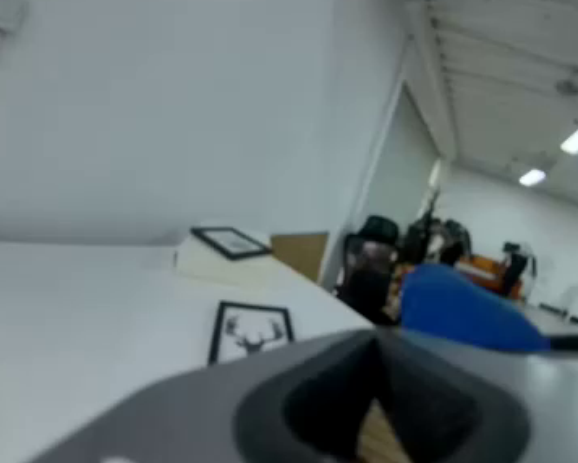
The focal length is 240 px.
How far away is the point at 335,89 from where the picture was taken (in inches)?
44.99

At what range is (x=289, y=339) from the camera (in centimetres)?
46.3

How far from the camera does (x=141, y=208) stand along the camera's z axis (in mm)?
754

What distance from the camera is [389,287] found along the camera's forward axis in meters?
1.778

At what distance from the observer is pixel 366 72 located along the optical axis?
124.4 centimetres

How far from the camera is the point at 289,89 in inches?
37.55

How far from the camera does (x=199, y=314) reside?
0.494m

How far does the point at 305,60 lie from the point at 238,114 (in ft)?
1.312

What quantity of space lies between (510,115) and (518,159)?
152.9 centimetres

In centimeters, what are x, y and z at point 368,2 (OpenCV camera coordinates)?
(34.3, -127.7, 98.0)

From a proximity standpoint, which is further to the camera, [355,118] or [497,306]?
[355,118]

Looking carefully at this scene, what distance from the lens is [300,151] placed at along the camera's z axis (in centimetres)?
116.0

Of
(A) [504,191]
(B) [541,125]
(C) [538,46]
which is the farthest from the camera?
(A) [504,191]

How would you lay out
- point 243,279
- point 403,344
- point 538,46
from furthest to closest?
1. point 538,46
2. point 243,279
3. point 403,344

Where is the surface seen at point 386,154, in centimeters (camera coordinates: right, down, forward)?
(94.5, -77.9, 223.2)

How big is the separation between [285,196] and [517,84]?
93.29 inches

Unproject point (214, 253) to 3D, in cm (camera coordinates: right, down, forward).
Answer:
(-18.7, 5.5, 63.9)

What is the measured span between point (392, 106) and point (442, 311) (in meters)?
1.877

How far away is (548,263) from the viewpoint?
301.9cm

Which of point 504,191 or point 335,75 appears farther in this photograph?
point 504,191

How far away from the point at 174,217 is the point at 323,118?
83.0 cm

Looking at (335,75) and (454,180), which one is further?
(454,180)

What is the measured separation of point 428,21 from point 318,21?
1.170 meters
